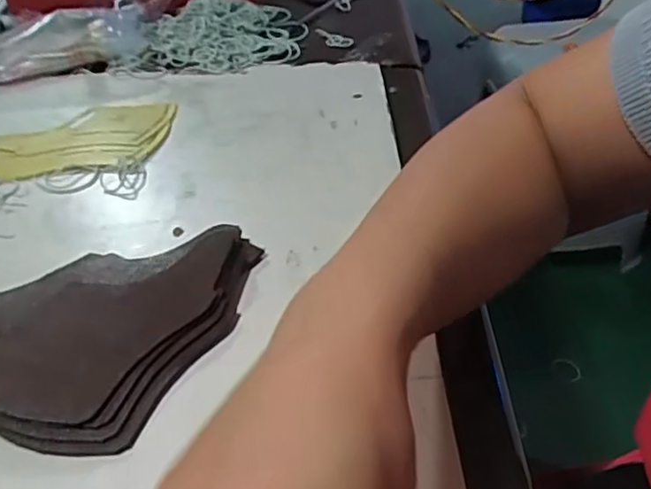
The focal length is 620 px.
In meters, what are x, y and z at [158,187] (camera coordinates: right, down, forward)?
(-0.118, -0.040, 0.436)

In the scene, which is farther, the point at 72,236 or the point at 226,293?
the point at 72,236

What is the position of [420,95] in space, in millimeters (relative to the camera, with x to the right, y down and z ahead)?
(85, -134, 554)

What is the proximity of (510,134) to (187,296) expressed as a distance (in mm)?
187

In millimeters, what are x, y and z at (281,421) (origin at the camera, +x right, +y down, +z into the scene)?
(-12, 49, 170)

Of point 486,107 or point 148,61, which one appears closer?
point 486,107

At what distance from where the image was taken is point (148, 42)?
0.624 metres

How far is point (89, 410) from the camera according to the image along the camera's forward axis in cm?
28.7

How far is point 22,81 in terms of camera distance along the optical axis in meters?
0.584

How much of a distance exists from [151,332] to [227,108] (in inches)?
10.18

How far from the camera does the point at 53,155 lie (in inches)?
18.71

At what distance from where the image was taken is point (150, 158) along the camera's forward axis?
1.529 feet

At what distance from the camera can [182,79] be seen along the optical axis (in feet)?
1.874

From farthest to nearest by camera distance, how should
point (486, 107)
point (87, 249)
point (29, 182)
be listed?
1. point (29, 182)
2. point (87, 249)
3. point (486, 107)

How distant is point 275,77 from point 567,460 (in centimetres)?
98.3

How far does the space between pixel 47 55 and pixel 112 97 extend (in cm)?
9.7

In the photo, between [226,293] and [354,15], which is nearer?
[226,293]

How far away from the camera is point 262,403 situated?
0.587ft

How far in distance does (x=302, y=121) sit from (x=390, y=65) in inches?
5.71

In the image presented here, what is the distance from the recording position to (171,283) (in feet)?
1.114

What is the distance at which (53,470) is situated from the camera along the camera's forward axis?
273 mm

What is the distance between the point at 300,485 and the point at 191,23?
0.575m

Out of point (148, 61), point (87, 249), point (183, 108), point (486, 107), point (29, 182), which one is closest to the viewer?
point (486, 107)
